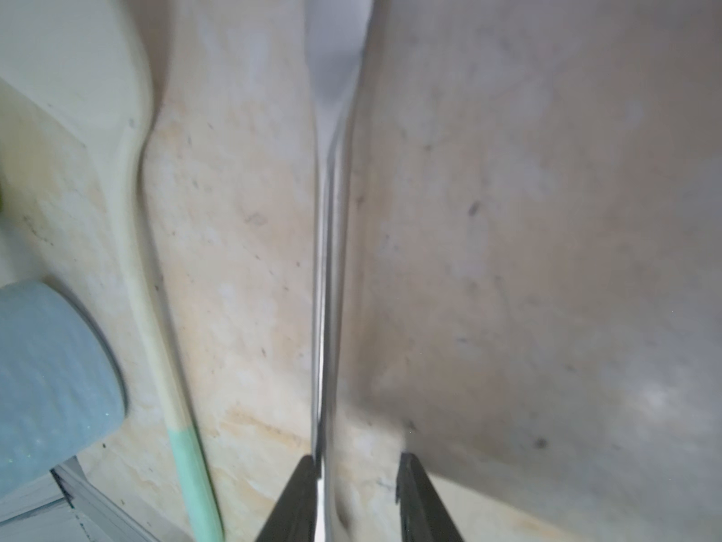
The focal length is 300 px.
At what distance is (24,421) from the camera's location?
134 millimetres

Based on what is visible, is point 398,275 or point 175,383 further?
point 175,383

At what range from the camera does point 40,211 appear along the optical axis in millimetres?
155

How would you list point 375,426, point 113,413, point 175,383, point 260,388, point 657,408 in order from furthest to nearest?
point 113,413 > point 175,383 > point 260,388 > point 375,426 > point 657,408

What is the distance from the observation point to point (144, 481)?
22.6 centimetres

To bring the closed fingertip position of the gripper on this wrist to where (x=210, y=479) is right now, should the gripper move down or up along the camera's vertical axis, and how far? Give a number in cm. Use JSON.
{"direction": "down", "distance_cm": 5.7}

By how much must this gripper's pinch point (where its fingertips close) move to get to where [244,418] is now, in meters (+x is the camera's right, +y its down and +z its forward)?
(-0.052, 0.005, 0.038)

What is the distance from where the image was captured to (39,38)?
0.332ft

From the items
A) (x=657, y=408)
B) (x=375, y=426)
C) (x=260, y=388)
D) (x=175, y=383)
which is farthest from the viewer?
(x=175, y=383)

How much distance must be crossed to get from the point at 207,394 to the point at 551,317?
0.142m

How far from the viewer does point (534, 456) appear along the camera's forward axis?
74 mm

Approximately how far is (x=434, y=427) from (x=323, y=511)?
0.166ft

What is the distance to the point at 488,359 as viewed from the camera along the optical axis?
7.1 centimetres

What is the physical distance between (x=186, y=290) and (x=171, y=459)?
13.4cm

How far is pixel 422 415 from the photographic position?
0.280 feet

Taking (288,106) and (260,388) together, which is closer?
(288,106)

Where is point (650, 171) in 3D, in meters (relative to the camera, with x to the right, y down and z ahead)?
(0.047, -0.015, 0.050)

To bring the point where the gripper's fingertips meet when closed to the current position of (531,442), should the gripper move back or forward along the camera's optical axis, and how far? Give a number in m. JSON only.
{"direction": "back", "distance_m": 0.019}

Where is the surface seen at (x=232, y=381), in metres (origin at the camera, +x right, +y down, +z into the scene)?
(-0.054, 0.044, 0.125)

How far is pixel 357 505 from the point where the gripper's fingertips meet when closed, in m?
0.037

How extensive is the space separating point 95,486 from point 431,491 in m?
0.411

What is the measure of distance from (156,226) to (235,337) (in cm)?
4.8

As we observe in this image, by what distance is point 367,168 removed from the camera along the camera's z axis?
71 mm

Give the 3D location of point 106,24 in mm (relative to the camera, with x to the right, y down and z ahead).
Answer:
(-70, -63, 87)

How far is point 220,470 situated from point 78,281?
0.400 ft

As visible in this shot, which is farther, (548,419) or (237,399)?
(237,399)

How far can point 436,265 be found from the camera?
7.0cm
